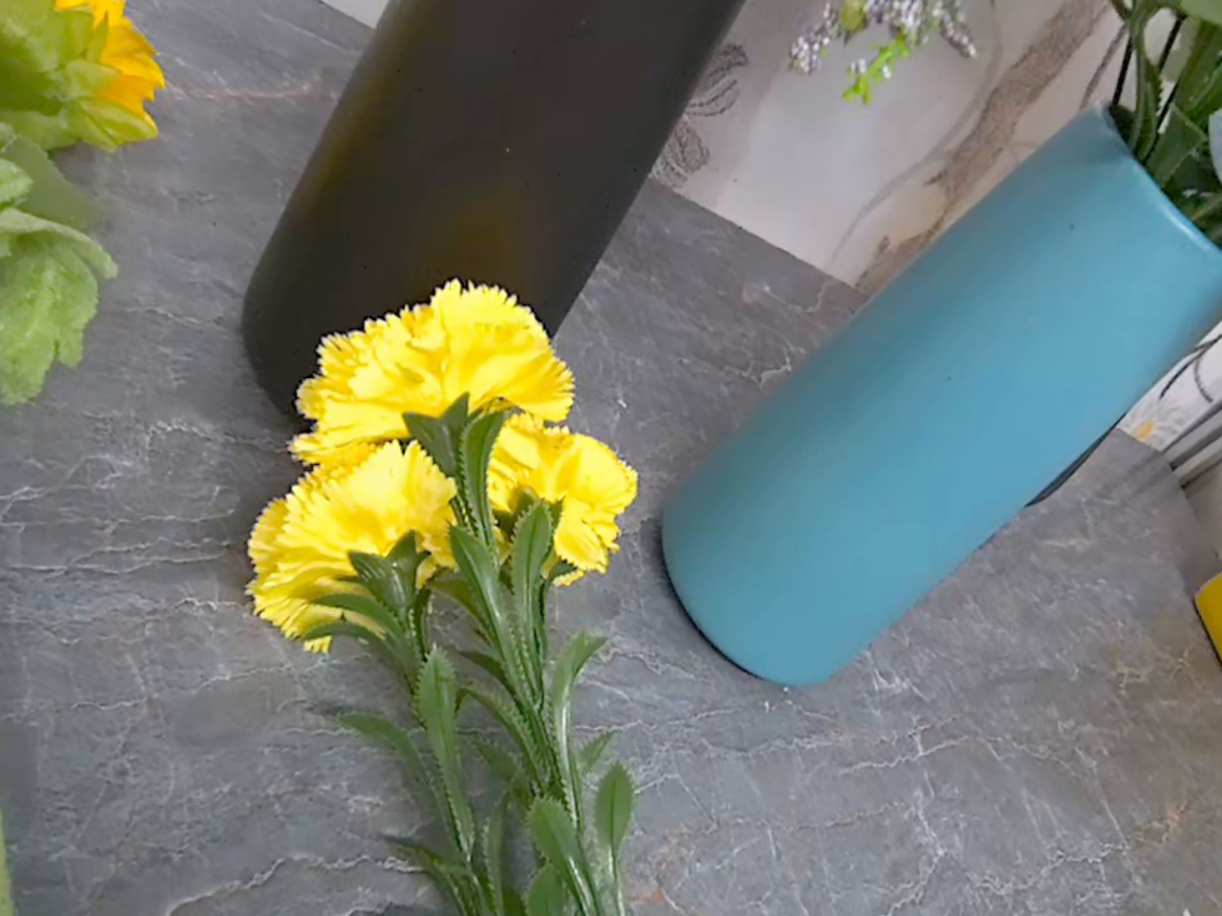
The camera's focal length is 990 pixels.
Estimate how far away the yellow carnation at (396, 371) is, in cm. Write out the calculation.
Physical size ≈ 6.7 cm
Edges: (300, 389), (548, 344)
Size in pixels = √((548 − 300)² + (389 − 344)²) = 252 px
Distance from the camera = focal length × physical size ÷ size in pixels = 990 × 6.7 ÷ 252 = 26.3 cm
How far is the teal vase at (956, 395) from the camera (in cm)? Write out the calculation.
Physical size ≈ 19.9 cm
Edges: (700, 629), (1169, 203)
Size in pixels = √((1169 − 700)² + (629 − 203)²) = 634 px
Distance from the camera = focal length × physical size ÷ size in pixels = 990 × 19.9 ÷ 634 = 31.1 cm
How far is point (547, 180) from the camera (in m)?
0.268
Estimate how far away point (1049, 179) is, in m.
0.283
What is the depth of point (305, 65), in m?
0.447
